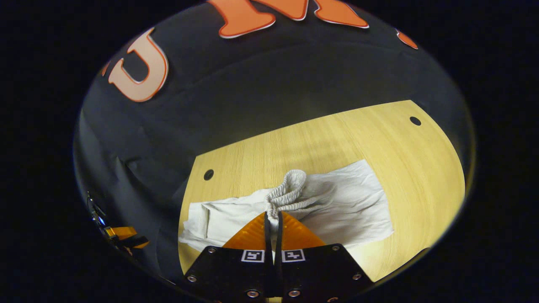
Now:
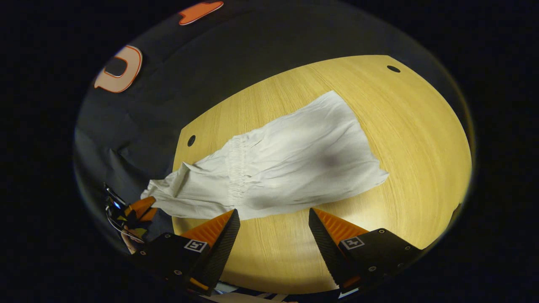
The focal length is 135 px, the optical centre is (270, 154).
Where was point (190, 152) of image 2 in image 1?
[206, 187]
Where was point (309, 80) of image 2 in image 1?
[339, 132]
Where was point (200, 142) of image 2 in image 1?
[219, 180]
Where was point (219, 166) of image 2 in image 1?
[244, 213]
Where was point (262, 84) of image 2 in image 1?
[290, 129]
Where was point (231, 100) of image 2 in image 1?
[256, 140]
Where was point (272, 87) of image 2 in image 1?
[301, 135]
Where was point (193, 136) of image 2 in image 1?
[211, 170]
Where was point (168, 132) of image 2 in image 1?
[182, 158]
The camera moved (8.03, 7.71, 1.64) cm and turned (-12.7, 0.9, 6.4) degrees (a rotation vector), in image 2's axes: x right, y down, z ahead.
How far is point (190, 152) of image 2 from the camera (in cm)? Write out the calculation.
Same point in image 1: (206, 187)
Lens distortion: too large to triangulate
Estimated depth ~ 49.5 cm
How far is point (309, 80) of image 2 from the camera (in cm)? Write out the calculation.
Same point in image 1: (339, 132)
Lens distortion: too large to triangulate
Estimated depth ~ 35.8 cm
